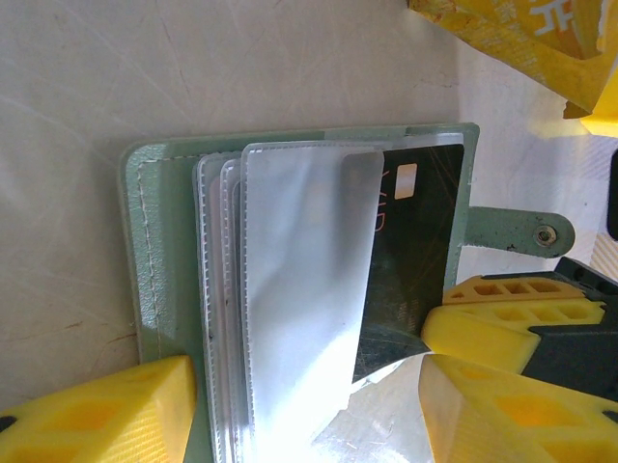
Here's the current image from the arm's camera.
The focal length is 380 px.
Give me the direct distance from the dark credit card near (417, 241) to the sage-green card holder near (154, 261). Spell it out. Nine centimetres
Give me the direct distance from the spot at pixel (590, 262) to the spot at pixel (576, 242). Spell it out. Twenty-three centimetres
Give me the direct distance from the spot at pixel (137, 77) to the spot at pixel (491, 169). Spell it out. Twenty centimetres
